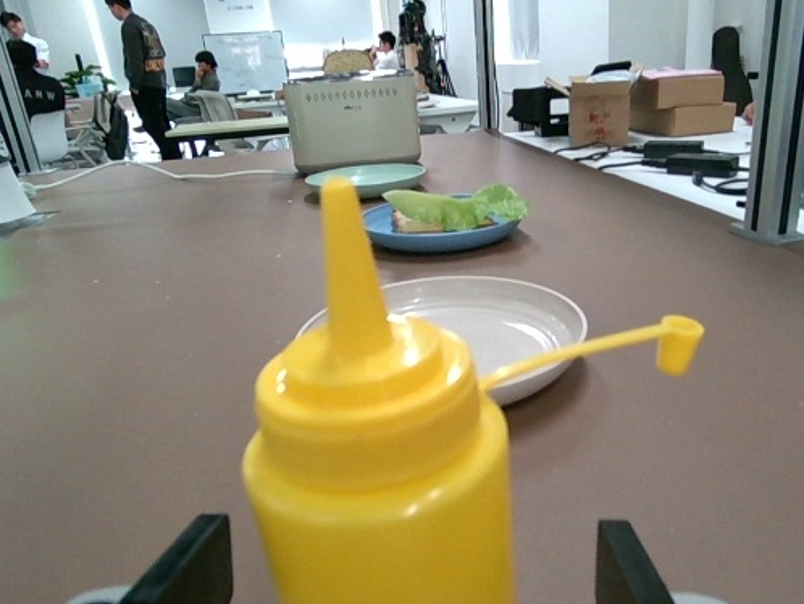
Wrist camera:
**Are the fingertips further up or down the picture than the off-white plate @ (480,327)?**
down

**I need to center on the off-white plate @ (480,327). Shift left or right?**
right

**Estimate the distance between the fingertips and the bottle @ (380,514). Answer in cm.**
7.6

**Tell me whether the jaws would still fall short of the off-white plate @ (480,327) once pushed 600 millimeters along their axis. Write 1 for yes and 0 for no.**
0

